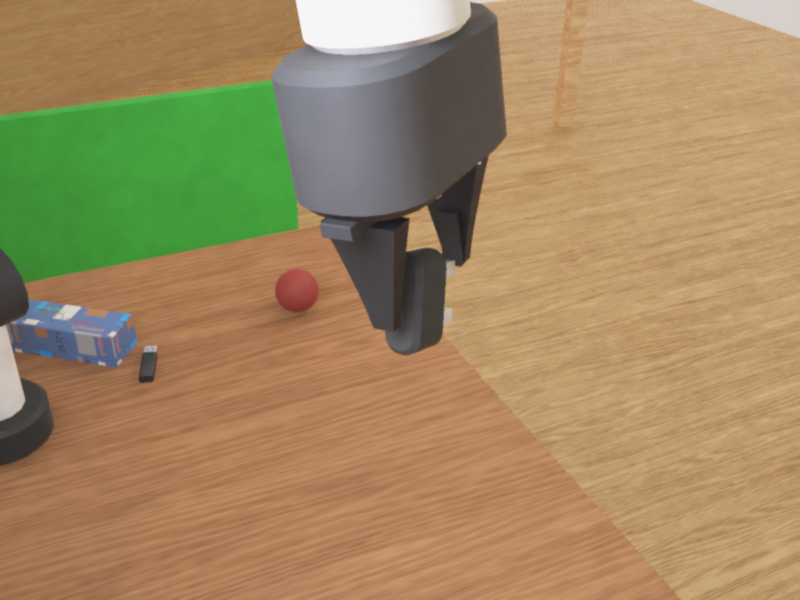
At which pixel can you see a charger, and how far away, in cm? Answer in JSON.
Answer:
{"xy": [422, 302], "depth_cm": 37.1}

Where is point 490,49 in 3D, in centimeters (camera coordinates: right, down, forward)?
(3.4, -9.5, 34.3)

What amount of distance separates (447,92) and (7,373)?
0.557 meters

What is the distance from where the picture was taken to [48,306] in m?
0.901

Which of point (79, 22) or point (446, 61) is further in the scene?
point (79, 22)

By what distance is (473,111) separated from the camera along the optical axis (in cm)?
33.9

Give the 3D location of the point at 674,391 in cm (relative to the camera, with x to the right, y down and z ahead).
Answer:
(73.0, 24.3, 240.4)

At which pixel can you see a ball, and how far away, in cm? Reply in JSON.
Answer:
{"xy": [296, 290], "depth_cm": 93.4}

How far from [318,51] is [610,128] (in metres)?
3.863

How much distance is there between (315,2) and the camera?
12.15 inches

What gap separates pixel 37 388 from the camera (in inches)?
31.10

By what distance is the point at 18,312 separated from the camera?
28.46 inches

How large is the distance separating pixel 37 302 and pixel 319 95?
0.698 metres

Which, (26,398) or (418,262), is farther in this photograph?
(26,398)

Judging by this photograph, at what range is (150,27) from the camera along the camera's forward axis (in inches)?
168.32

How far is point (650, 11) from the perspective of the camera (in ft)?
18.762

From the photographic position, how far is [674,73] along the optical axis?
467.4cm

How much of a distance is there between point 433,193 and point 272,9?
15.589 ft

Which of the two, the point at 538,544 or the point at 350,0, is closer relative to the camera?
the point at 350,0
